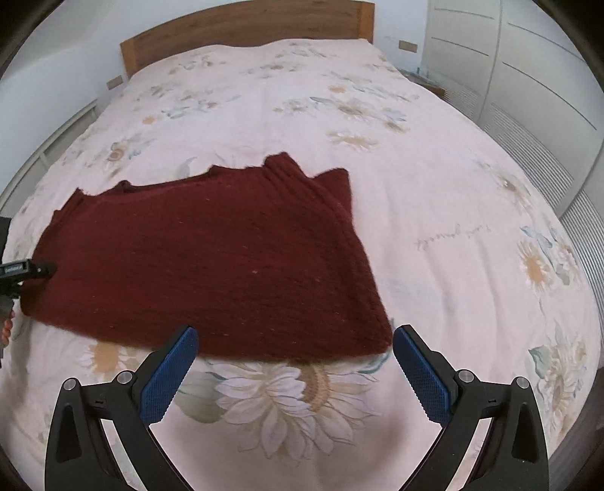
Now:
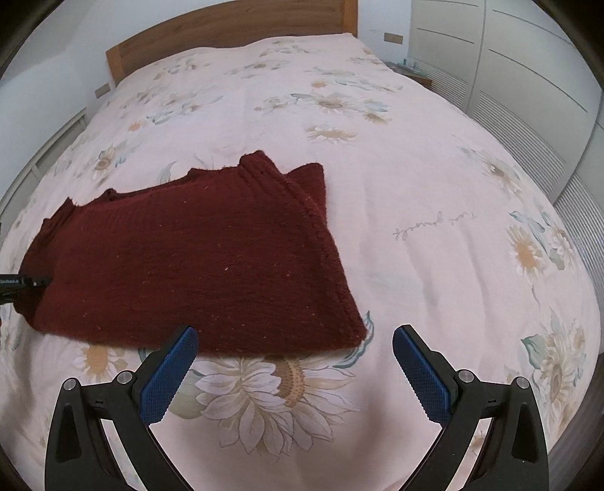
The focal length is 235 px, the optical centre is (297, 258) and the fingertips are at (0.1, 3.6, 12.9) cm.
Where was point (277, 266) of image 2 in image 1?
[305, 271]
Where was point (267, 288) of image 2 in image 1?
[294, 293]
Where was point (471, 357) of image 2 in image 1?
[483, 364]
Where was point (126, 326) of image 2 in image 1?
[140, 325]
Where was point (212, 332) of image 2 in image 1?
[235, 336]
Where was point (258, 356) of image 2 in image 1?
[283, 361]
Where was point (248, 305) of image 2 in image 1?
[275, 309]
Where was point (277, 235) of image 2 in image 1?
[306, 239]
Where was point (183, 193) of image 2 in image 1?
[204, 190]
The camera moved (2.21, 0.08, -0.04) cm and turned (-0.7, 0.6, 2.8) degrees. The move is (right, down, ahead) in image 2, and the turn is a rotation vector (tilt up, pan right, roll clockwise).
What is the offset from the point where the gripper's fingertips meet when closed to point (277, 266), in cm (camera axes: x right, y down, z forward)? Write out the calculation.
Same point in image 1: (305, 271)
Lens distortion: small
With the camera's turn undone = (305, 271) rotated by (0.7, -0.6, -2.8) degrees = (303, 268)
Parallax in x = 303 − 277 = 26 px
Pixels from centre = 303 − 297 = 6 px
Depth = (focal length × move right − pixels from centre × move ahead) ÷ parallax = (235 × 2.21 − 6 × (-0.04)) ÷ 26 = (519.35 − (-0.24)) ÷ 26 = 519.59 ÷ 26 = 20.0 cm
Right of the camera = (x − centre x) × depth ÷ focal length = (277 − 297) × 20.0 ÷ 235 = -1.7 cm
Down from the camera = (y − centre y) × depth ÷ focal length = (266 − 258) × 20.0 ÷ 235 = 0.7 cm
From the fingertips = (right, down, depth) − fingertips = (-1.7, 0.7, 20.0) − (0.1, 3.6, 12.9) = (-1.8, -2.9, 7.1) cm
Between the fingers? no
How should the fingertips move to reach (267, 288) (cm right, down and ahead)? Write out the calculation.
Same point in image 1: (294, 293)
Lens distortion: small
With the camera's turn undone = (294, 293) rotated by (0.7, -0.6, -2.8) degrees = (293, 290)
Parallax in x = 293 − 267 = 26 px
Pixels from centre = 293 − 297 = -4 px
Depth = (focal length × move right − pixels from centre × move ahead) ÷ parallax = (235 × 2.21 − (-4) × (-0.04)) ÷ 26 = (519.35 − 0.16) ÷ 26 = 519.19 ÷ 26 = 20.0 cm
Right of the camera = (x − centre x) × depth ÷ focal length = (267 − 297) × 20.0 ÷ 235 = -2.6 cm
Down from the camera = (y − centre y) × depth ÷ focal length = (288 − 258) × 20.0 ÷ 235 = 2.6 cm
From the fingertips = (right, down, depth) − fingertips = (-2.6, 2.6, 20.0) − (0.1, 3.6, 12.9) = (-2.7, -1.0, 7.1) cm
Between the fingers? no
